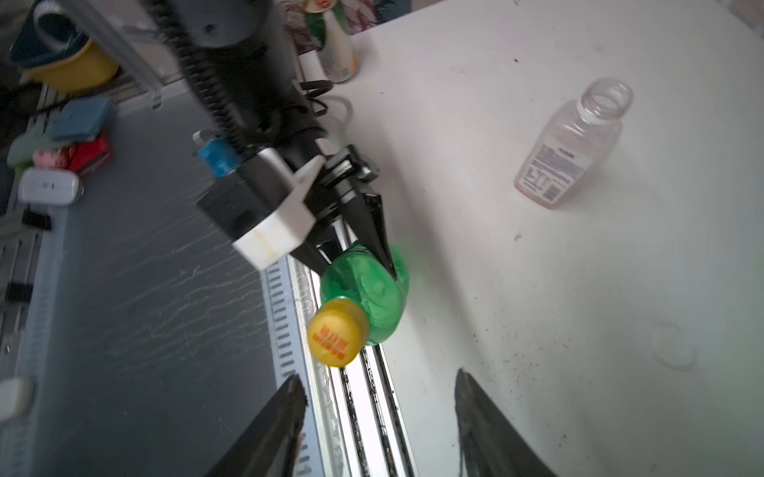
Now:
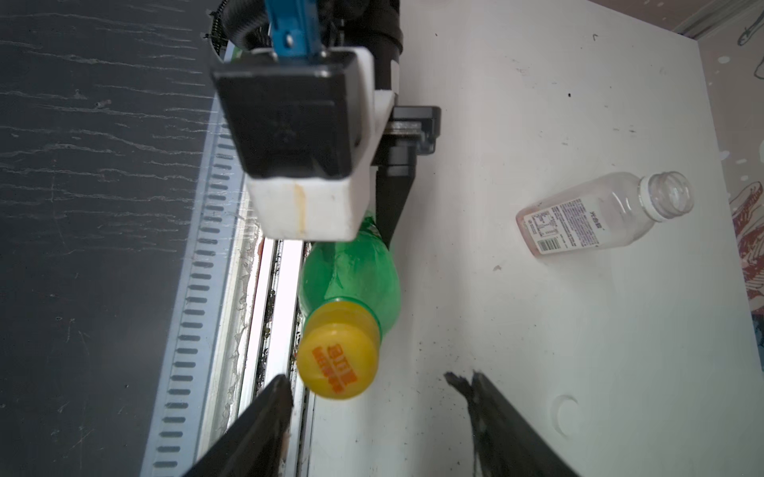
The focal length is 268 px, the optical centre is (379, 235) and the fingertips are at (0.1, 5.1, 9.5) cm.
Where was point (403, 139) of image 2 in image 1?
[345, 177]
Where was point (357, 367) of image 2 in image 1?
[344, 335]
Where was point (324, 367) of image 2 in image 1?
[324, 344]
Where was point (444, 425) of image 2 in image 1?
[533, 403]
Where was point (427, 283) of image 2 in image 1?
[457, 281]
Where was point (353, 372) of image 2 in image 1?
[342, 339]
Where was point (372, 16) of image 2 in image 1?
[290, 126]
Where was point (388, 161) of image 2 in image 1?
[339, 195]
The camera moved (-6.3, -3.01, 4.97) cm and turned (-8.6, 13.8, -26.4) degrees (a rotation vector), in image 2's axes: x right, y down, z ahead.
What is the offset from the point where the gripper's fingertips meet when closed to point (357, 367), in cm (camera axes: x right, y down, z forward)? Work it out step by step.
Same point in image 1: (344, 335)
Lens distortion: small
Without the rotation = (344, 335) rotated by (8.6, -13.8, 26.4) degrees = (245, 257)
Parallax in x = 245 - 357 = -112 px
Pixels from centre = 245 - 379 = -134 px
Depth = (focal length * move right - pixels from centre * move ahead) / parallax = (268 * (-6.3) - (-134) * 4.97) / (-112) = (-1688.4 - (-665.98)) / (-112) = -1022.42 / (-112) = 9.1 cm
Right of the camera ~ -0.8 cm
Down from the camera ~ 4.2 cm
Offset = (right, down, depth) - fingertips = (-0.8, 4.2, 9.1) - (0.1, 5.1, 9.5) = (-0.9, -0.9, -0.4) cm
If I closed now, would that point be between the fingertips? yes
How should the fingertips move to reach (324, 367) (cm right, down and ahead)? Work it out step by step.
Same point in image 1: (324, 344)
Lens distortion: small
Without the rotation = (324, 344) rotated by (8.6, -13.8, 26.4) degrees = (220, 257)
Parallax in y = 257 - 367 = -110 px
Pixels from centre = 257 - 235 = 22 px
Depth = (focal length * move down - pixels from centre * move ahead) / parallax = (268 * (-3.01) - 22 * 4.97) / (-110) = (-806.68 - 109.34) / (-110) = -916.02 / (-110) = 8.3 cm
Right of the camera ~ -1.7 cm
Down from the camera ~ 3.8 cm
Offset = (right, down, depth) - fingertips = (-1.7, 3.8, 8.3) - (0.1, 5.1, 9.5) = (-1.8, -1.3, -1.2) cm
If I closed now, would that point be between the fingertips? maybe
